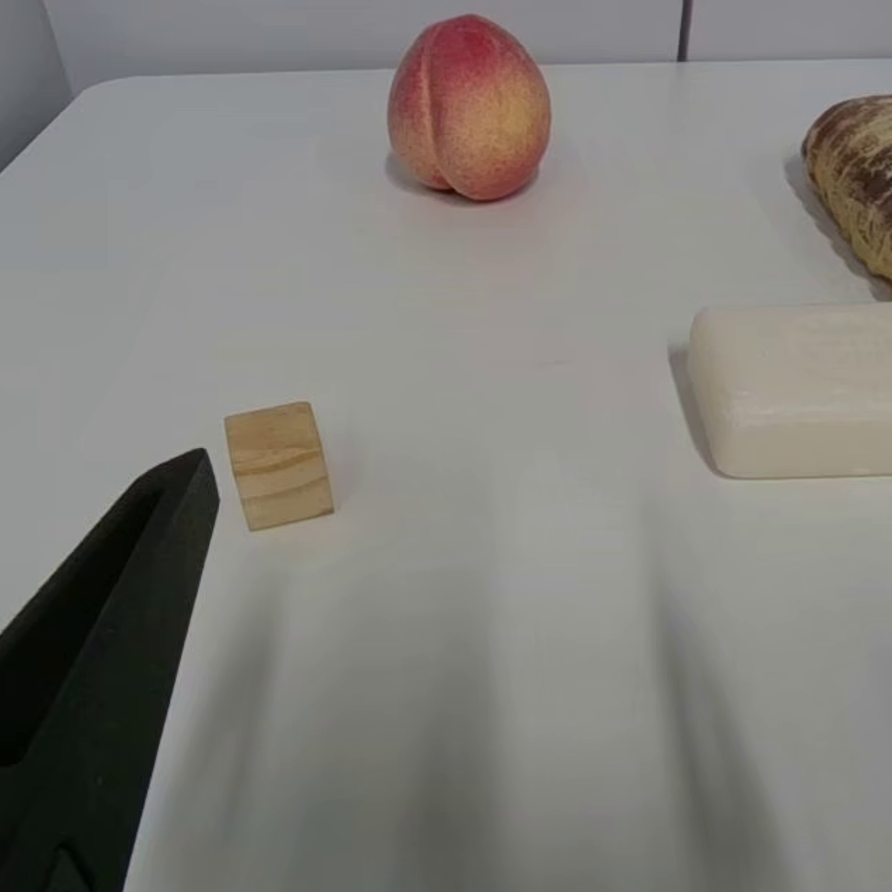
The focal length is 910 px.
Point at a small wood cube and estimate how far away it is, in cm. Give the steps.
Location: (280, 464)
Edge pixels: (266, 408), (291, 522)
Apparent size = √((291 - 266)² + (522 - 408)²) = 117 px
Physical size ≈ 3.3 cm
Depth = focal length × physical size / apparent size = 910 × 3.3 / 117 = 25.7 cm
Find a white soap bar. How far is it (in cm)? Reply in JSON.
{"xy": [844, 388], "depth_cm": 26.1}
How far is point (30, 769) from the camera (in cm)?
7.2
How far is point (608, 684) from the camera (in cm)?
21.8
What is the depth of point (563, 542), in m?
0.254
